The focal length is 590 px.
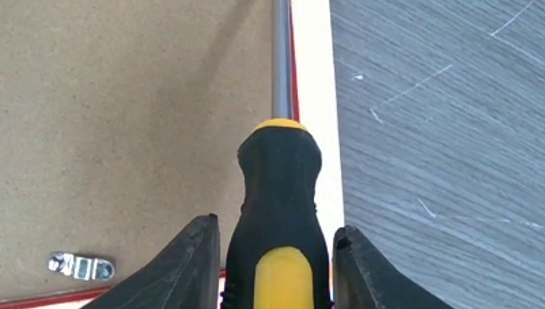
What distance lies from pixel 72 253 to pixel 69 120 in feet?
0.16

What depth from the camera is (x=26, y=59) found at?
0.20 m

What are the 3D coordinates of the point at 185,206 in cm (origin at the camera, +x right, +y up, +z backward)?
(-3.3, -2.0, -22.6)

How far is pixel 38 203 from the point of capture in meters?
0.21

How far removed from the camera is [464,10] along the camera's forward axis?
260 mm

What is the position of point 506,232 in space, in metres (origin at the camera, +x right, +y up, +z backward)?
(0.110, -0.036, -0.271)

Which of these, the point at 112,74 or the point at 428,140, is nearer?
the point at 112,74

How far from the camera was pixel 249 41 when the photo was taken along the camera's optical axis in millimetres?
228

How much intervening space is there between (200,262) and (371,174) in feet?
0.47

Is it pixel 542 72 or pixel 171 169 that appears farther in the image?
pixel 542 72

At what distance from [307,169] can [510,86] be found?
16.9 centimetres

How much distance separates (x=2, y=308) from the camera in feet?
0.68

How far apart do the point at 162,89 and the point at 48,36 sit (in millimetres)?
43

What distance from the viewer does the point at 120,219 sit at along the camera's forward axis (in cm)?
21.9

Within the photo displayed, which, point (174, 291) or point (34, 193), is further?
point (34, 193)

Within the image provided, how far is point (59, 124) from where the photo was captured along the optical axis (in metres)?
0.21

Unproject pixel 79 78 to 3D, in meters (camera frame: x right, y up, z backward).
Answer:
(-0.068, 0.027, -0.210)

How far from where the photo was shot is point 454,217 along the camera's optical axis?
263 millimetres

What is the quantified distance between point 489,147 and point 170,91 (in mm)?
146

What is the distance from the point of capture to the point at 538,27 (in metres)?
0.27

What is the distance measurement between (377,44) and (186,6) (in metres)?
0.08

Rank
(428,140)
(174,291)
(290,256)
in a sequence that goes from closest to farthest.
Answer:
(174,291) < (290,256) < (428,140)

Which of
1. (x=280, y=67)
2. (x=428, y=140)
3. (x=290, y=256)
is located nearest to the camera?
(x=290, y=256)
